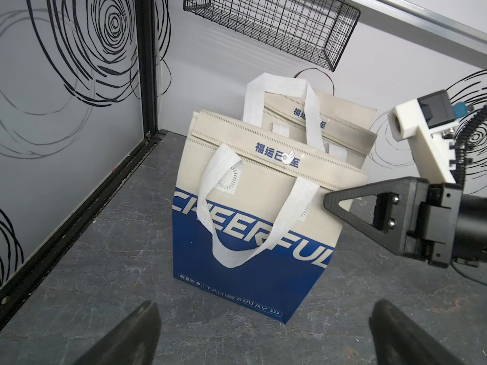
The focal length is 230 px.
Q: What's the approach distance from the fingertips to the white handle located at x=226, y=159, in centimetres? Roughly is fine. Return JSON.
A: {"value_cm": 16}
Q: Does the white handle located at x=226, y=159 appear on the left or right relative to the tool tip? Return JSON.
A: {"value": "left"}
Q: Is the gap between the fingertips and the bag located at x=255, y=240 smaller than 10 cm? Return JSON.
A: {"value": false}
